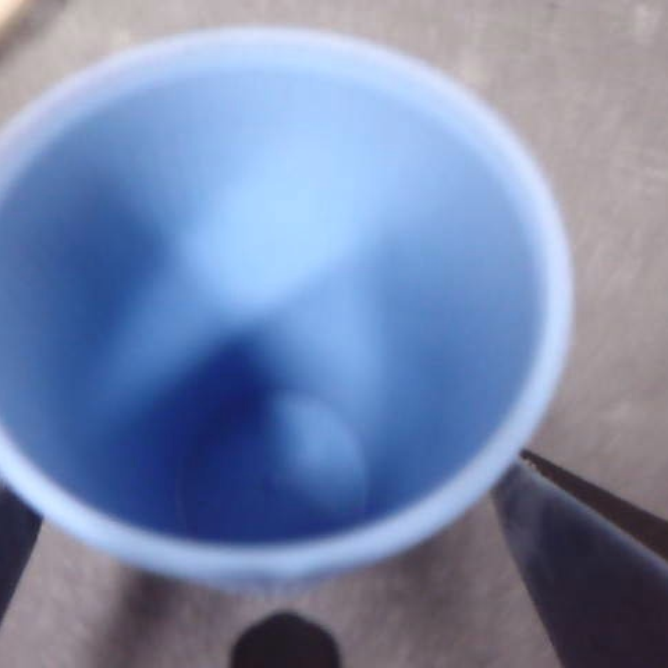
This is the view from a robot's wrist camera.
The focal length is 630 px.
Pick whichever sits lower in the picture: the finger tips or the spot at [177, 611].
The spot at [177, 611].
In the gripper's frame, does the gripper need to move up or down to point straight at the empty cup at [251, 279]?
Up.
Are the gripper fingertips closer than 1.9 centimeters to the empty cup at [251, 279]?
No.
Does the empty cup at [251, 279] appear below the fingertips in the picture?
No.
